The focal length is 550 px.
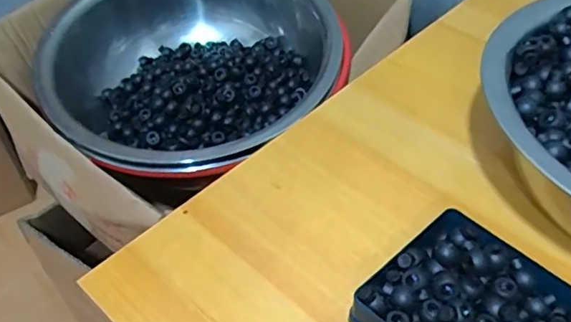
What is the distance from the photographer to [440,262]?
1.181 feet

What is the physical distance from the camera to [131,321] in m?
0.370

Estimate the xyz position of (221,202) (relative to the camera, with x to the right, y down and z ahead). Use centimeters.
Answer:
(-5.1, 3.3, 44.0)

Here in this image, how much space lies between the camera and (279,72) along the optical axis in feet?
2.103

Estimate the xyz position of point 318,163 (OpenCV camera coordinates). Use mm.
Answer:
(27, 2, 458)

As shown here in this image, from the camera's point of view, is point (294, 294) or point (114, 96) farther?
point (114, 96)

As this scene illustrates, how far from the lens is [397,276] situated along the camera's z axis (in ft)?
1.166

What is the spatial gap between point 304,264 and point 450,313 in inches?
4.35

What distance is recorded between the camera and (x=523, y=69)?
16.65 inches

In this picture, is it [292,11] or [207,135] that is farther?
[292,11]

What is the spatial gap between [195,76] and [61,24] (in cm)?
16.1

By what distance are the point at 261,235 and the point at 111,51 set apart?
366 millimetres

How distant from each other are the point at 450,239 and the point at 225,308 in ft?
0.521

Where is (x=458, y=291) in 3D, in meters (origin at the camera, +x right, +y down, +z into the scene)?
(0.108, 0.082, 0.343)

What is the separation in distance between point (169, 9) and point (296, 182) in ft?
1.176

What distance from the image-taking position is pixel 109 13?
2.203 feet

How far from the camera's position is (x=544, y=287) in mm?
353

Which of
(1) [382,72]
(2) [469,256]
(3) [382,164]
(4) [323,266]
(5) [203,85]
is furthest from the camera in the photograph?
(5) [203,85]

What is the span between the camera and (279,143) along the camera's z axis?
48.6 centimetres

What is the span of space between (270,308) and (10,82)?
0.405 m

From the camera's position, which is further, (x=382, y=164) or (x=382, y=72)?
(x=382, y=72)

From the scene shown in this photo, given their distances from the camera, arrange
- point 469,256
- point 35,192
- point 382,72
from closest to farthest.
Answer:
point 469,256 → point 382,72 → point 35,192

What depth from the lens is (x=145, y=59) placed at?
71.4 centimetres
